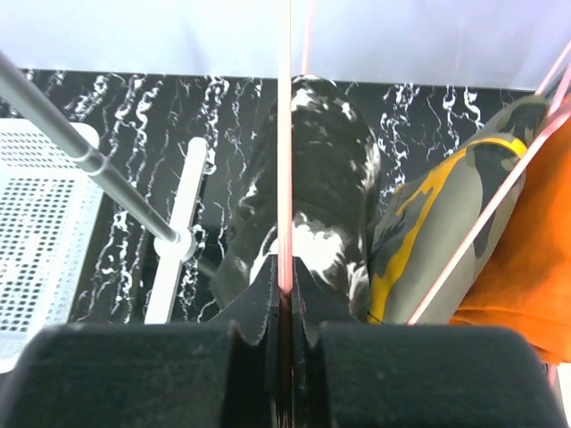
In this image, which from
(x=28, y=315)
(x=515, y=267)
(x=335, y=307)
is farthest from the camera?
(x=28, y=315)

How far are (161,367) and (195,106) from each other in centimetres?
68.0

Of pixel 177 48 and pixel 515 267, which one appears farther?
pixel 177 48

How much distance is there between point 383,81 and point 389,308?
509 mm

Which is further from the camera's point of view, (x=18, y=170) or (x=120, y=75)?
(x=120, y=75)

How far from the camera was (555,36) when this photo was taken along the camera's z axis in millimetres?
526

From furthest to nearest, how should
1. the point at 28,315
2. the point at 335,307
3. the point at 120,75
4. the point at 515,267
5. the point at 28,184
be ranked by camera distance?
1. the point at 120,75
2. the point at 28,184
3. the point at 28,315
4. the point at 515,267
5. the point at 335,307

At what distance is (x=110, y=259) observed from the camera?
55.0 cm

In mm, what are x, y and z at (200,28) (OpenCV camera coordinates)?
(-148, -316, 579)

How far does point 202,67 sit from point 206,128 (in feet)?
0.426

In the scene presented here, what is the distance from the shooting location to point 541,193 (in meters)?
0.305

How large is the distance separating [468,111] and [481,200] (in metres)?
0.409

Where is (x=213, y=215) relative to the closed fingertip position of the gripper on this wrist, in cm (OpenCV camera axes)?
(-12.1, -2.4, 42.0)

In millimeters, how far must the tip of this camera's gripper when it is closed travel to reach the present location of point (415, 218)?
212

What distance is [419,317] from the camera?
273 mm

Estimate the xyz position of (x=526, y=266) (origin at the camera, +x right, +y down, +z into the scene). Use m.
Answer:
(0.206, 0.042, 0.299)

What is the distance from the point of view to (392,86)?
0.646 meters

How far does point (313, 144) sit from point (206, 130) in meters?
0.453

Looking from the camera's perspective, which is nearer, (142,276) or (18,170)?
(142,276)

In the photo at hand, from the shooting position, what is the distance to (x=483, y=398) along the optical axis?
29 millimetres

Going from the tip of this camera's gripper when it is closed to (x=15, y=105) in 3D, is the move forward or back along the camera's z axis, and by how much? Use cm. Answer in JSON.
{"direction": "forward", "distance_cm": 8.3}

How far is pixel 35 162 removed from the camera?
1.930ft

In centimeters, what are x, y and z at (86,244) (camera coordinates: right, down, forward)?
(-32.2, 4.3, 55.3)

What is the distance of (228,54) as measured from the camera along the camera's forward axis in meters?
0.626

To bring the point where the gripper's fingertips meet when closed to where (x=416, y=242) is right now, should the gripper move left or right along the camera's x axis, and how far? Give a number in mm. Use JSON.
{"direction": "right", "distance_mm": 108}

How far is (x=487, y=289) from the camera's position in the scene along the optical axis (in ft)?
1.088

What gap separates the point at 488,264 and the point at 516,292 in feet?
0.154
